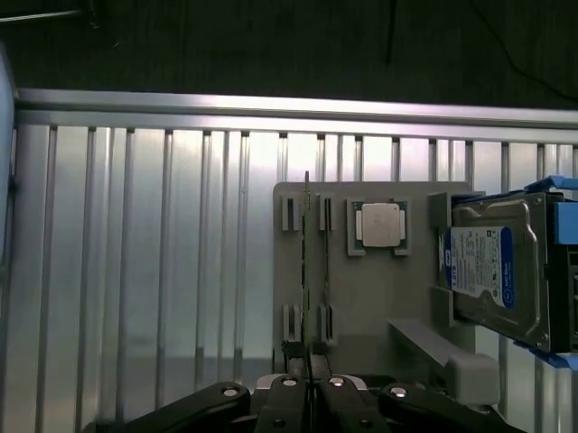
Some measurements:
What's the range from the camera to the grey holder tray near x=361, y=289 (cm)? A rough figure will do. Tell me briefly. The grey holder tray near x=361, y=289 is at a depth of 36 cm.
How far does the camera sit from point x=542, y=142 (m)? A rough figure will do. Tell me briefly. Along the camera's viewing axis, point x=542, y=142 is 0.38 m out.
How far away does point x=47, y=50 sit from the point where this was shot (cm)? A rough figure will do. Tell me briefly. Seen from the camera, point x=47, y=50 lies at a depth of 121 cm.
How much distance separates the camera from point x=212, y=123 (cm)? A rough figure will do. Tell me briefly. The range from the camera to point x=212, y=123 is 37 cm.
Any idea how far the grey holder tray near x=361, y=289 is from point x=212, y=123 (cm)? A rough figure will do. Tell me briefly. As the crow flies, the grey holder tray near x=361, y=289 to point x=212, y=123 is 23 cm.
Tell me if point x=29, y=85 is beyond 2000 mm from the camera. no
